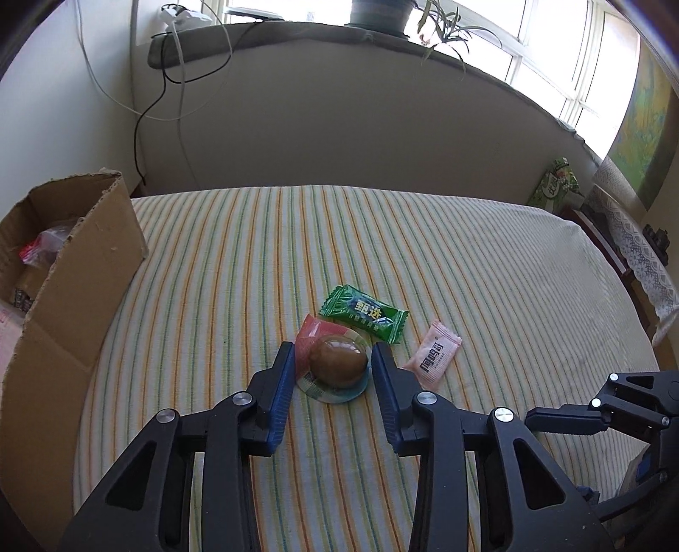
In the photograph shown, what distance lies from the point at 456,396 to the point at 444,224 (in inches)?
6.04

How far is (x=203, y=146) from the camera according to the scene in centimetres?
42.5

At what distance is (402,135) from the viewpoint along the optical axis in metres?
0.50

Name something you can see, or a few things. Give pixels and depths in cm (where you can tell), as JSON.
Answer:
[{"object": "cardboard box", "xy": [71, 271]}, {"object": "striped bed", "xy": [467, 254], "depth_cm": 19.8}, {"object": "pink packet", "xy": [432, 359], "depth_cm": 12.9}, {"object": "green packet", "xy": [363, 313], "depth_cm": 14.0}, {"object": "clear domed pack", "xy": [337, 368]}]

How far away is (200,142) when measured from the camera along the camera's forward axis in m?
0.42

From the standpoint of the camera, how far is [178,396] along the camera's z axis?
101mm

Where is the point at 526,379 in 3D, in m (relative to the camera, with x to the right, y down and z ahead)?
(0.128, 0.065, 0.130)

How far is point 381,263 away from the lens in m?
0.17

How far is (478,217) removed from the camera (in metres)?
0.24

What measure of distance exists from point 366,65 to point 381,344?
0.52m

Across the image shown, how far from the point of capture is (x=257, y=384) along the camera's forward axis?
87 millimetres

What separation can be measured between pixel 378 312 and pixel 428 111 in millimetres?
539

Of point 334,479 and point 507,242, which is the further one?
point 507,242

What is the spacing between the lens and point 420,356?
13.1cm

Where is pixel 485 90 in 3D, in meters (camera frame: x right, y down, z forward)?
(0.362, -0.459, 0.420)

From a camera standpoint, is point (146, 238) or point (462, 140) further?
point (462, 140)

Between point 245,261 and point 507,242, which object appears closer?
point 245,261

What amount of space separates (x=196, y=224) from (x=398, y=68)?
0.49m
